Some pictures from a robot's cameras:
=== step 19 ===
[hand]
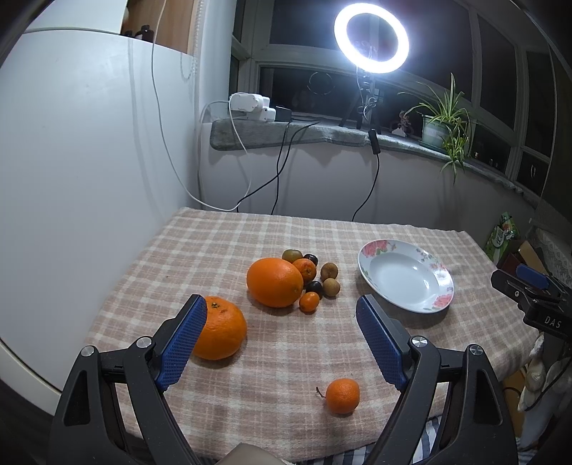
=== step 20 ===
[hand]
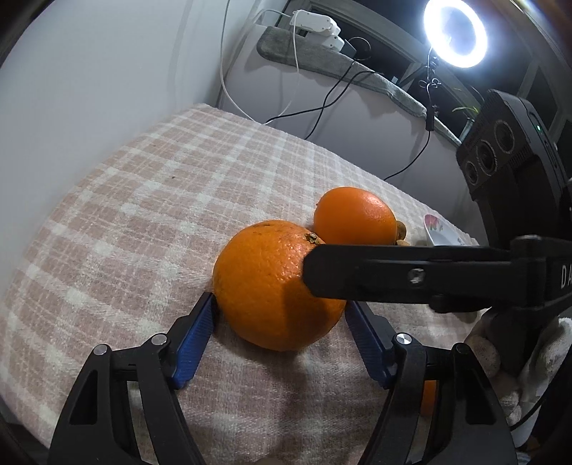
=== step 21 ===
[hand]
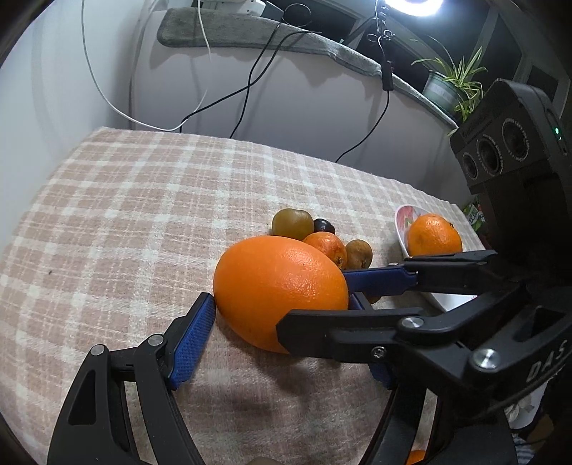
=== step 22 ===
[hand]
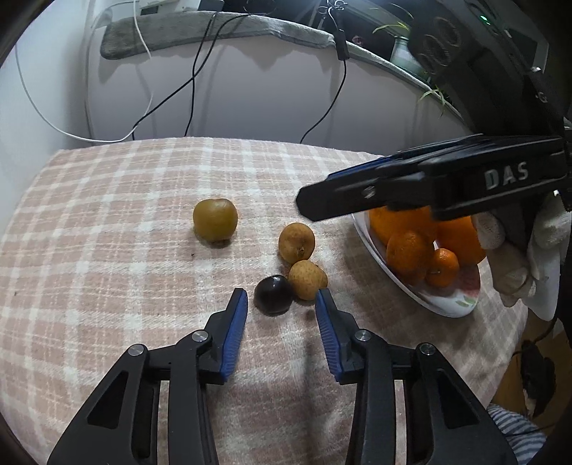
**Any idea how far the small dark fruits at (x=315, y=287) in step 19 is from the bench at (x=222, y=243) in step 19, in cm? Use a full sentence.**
The Euclidean distance from the small dark fruits at (x=315, y=287) in step 19 to the bench at (x=222, y=243) in step 19 measures 19.1 cm.

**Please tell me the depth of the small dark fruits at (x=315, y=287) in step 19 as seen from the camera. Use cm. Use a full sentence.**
As far as I can tell, the small dark fruits at (x=315, y=287) in step 19 is 29.3 cm from the camera.

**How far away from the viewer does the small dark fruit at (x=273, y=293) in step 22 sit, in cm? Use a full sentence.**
Seen from the camera, the small dark fruit at (x=273, y=293) in step 22 lies at a depth of 12.6 cm.

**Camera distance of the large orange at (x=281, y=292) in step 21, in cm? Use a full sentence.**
The large orange at (x=281, y=292) in step 21 is at a depth of 9.1 cm.

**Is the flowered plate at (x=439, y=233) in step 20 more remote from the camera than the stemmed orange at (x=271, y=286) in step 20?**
Yes.

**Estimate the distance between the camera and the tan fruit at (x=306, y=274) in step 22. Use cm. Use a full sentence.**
The tan fruit at (x=306, y=274) in step 22 is at a depth of 13.5 cm.

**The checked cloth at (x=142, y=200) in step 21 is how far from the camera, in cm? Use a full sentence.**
The checked cloth at (x=142, y=200) in step 21 has a depth from the camera of 16.0 cm.

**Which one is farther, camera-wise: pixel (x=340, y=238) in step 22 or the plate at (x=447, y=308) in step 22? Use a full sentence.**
Of pixel (x=340, y=238) in step 22 and the plate at (x=447, y=308) in step 22, the more distant from the viewpoint is pixel (x=340, y=238) in step 22.

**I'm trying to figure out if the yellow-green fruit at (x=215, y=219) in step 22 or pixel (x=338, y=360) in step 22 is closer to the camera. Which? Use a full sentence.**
Comparing how far the yellow-green fruit at (x=215, y=219) in step 22 and pixel (x=338, y=360) in step 22 are from the camera, the nearer is pixel (x=338, y=360) in step 22.

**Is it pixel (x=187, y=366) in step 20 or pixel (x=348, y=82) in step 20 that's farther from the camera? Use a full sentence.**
When pixel (x=187, y=366) in step 20 and pixel (x=348, y=82) in step 20 are compared by camera distance, the farther is pixel (x=348, y=82) in step 20.

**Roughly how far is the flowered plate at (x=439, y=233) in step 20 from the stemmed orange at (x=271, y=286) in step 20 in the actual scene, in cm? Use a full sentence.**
The flowered plate at (x=439, y=233) in step 20 and the stemmed orange at (x=271, y=286) in step 20 are 34.9 cm apart.

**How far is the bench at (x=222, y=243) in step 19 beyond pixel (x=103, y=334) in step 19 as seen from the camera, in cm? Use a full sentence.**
Measured from the camera, the bench at (x=222, y=243) in step 19 sits behind pixel (x=103, y=334) in step 19 by 19.3 cm.

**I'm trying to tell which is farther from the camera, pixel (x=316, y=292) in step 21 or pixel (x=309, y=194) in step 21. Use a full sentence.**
Measured from the camera, the farther of pixel (x=316, y=292) in step 21 and pixel (x=309, y=194) in step 21 is pixel (x=309, y=194) in step 21.

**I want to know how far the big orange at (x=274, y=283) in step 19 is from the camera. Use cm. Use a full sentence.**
The distance between the lens and the big orange at (x=274, y=283) in step 19 is 25.6 cm.

